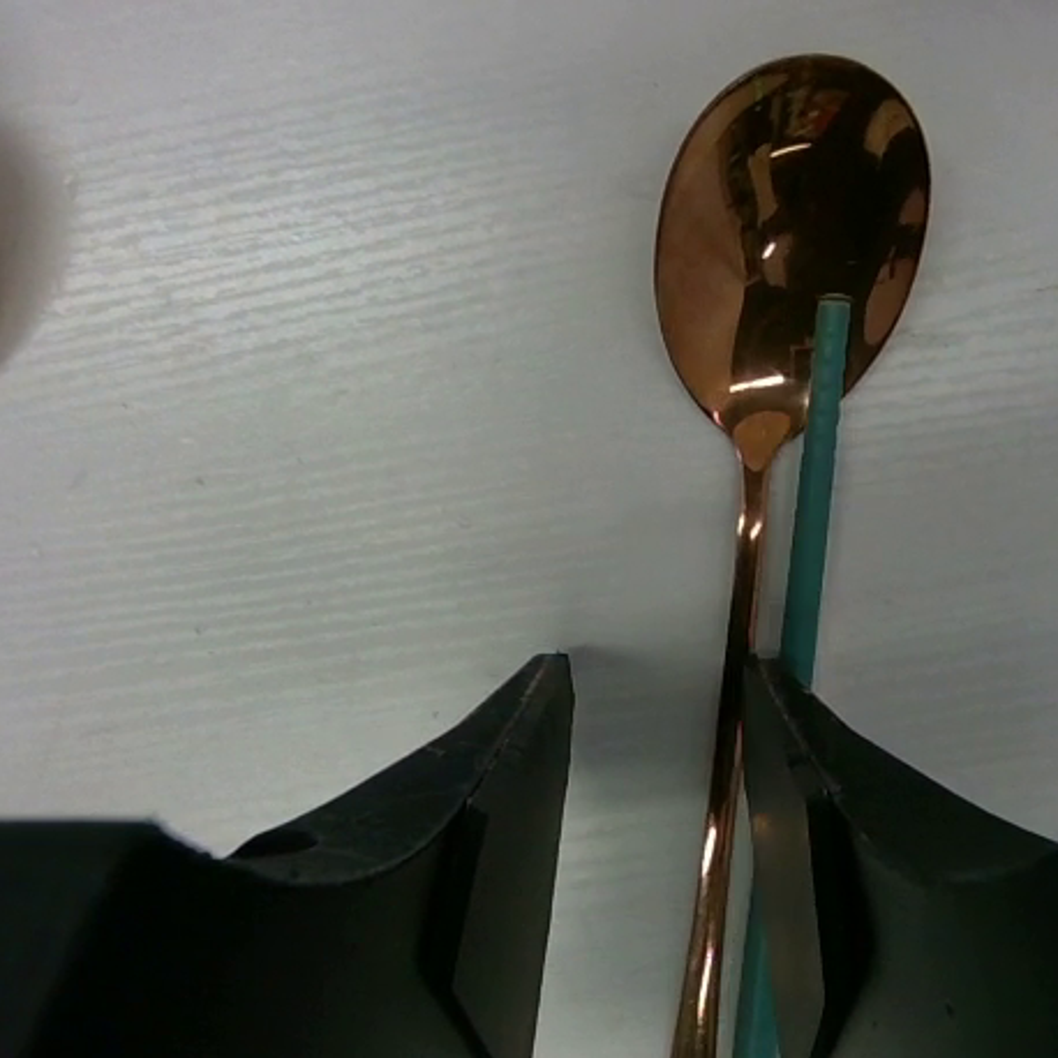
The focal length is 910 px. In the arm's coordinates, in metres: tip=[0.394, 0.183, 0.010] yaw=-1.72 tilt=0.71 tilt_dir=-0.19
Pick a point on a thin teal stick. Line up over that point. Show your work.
Thin teal stick: at (756, 1045)
Spot straight below the gripper: (652, 670)
Offset right in the image ~ 0.019 m
Offset up in the image ~ -0.071 m
Image right, in the arm's axes = (cos(yaw), sin(yaw)) = (cos(-1.72), sin(-1.72)) = (-0.149, -0.989)
Image up, in the arm's axes = (-sin(yaw), cos(yaw)) = (0.989, -0.149)
Move = offset right * image right + offset up * image up = 0.019 * (-0.149, -0.989) + (-0.071) * (0.989, -0.149) = (-0.073, -0.008) m
Goal = tip + move = (0.394, 0.183) + (-0.073, -0.008) = (0.321, 0.175) m
Distance to move = sqrt((-0.073)**2 + (-0.008)**2) = 0.073 m
Lined up already (within 0.02 m)? 0.073 >= 0.02, so no
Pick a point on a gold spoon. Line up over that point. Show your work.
Gold spoon: at (795, 190)
Spot straight below the gripper: (652, 670)
Offset right in the image ~ 0.022 m
Offset up in the image ~ 0.076 m
Image right, in the arm's axes = (cos(yaw), sin(yaw)) = (cos(-1.72), sin(-1.72)) = (-0.149, -0.989)
Image up, in the arm's axes = (-sin(yaw), cos(yaw)) = (0.989, -0.149)
Move = offset right * image right + offset up * image up = 0.022 * (-0.149, -0.989) + 0.076 * (0.989, -0.149) = (0.072, -0.033) m
Goal = tip + move = (0.394, 0.183) + (0.072, -0.033) = (0.466, 0.150) m
Distance to move = sqrt(0.072**2 + (-0.033)**2) = 0.079 m
Lined up already (within 0.02 m)? 0.079 >= 0.02, so no
